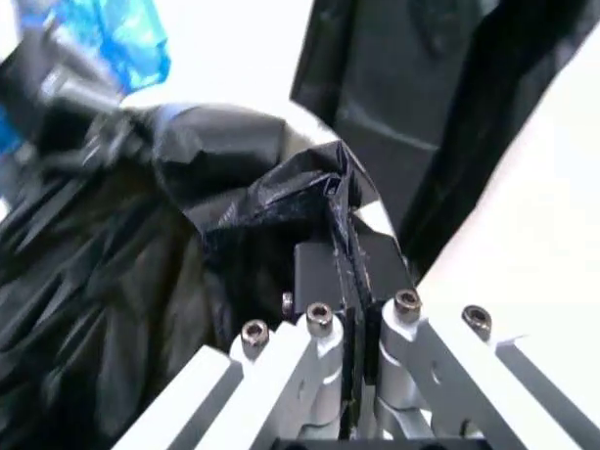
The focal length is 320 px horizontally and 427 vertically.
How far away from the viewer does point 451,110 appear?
0.297m

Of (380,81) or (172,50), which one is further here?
(172,50)

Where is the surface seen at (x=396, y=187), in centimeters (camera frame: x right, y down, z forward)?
(10.3, -3.0, 34.2)

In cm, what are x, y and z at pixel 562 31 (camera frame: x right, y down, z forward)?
(20.6, -11.4, 24.8)

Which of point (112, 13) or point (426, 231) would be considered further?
point (112, 13)

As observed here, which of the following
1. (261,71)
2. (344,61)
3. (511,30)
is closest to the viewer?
(511,30)

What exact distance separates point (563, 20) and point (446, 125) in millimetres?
99

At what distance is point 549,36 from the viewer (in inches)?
9.99

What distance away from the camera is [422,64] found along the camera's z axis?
30.0 cm

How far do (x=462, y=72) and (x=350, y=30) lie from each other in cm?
11.8

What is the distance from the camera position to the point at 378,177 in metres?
0.346

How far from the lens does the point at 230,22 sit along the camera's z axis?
0.504 metres

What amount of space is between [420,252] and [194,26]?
0.471m

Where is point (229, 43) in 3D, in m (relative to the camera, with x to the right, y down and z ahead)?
(-0.115, -0.220, 0.513)

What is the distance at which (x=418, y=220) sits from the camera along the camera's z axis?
347 mm

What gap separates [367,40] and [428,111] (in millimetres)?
84

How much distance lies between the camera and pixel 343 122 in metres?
0.362

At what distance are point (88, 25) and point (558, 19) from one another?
2.093ft

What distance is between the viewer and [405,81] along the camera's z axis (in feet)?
1.022

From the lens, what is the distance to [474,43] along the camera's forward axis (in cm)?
28.0

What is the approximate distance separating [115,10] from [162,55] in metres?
0.088

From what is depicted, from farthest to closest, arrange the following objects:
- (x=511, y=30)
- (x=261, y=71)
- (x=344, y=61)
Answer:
(x=261, y=71) → (x=344, y=61) → (x=511, y=30)

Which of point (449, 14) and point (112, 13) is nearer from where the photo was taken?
point (449, 14)
